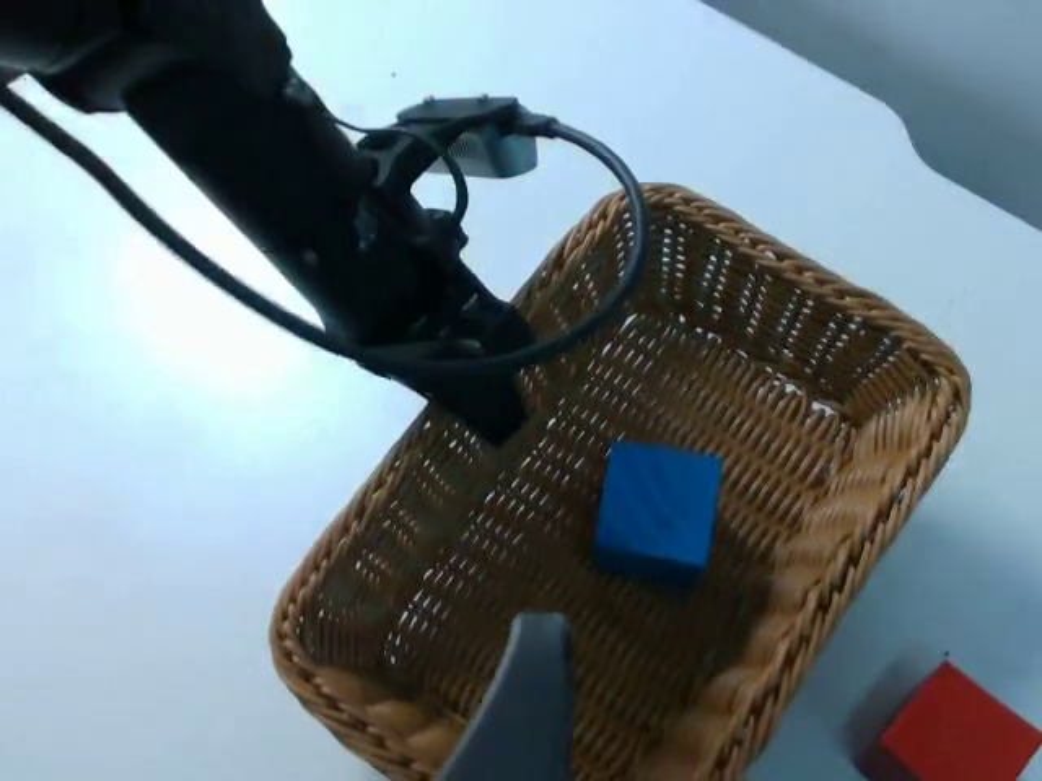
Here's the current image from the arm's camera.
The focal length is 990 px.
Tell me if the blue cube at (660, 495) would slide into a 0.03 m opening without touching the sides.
no
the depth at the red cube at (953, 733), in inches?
16.2 in
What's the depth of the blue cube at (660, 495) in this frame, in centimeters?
45.5 cm
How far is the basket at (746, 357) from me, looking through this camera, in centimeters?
54.7 cm
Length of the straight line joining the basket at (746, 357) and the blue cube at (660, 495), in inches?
5.1 in
